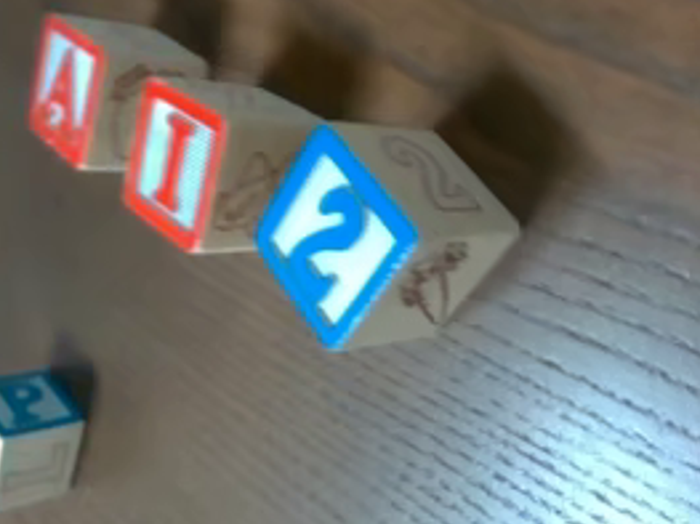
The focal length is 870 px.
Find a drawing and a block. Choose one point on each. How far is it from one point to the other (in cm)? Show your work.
Drawing: at (445, 192), depth ≈ 14.9 cm
Block: at (387, 232), depth ≈ 13.9 cm
Gap in the image plane ≈ 1.3 cm
Depth gap = 14.9 - 13.9 = 1.0 cm
Distance = √(gap in the image plane² + depth gap²) = √(1.3² + 1.0²) = 1.6 cm
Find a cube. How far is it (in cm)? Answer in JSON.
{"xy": [222, 134], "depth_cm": 16.6}
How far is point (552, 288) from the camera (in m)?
0.154
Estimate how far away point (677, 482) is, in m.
0.141
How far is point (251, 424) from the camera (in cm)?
21.6
